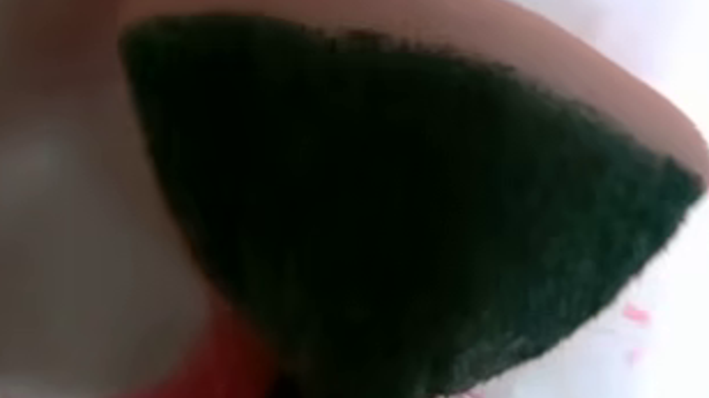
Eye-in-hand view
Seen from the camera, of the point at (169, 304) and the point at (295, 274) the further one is the point at (169, 304).
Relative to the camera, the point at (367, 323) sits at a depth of 74 mm.
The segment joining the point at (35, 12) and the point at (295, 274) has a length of 45 mm.
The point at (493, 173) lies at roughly 73 mm from the camera.
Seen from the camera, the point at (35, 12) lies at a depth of 85 mm.
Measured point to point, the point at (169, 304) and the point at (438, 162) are 44 mm apart.
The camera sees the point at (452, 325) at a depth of 74 mm.
